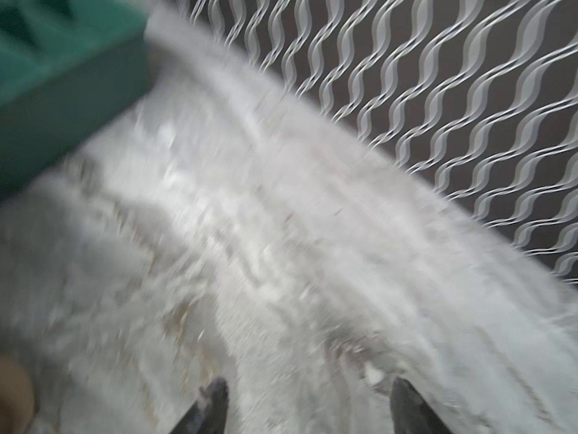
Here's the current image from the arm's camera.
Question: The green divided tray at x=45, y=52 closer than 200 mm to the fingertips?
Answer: no

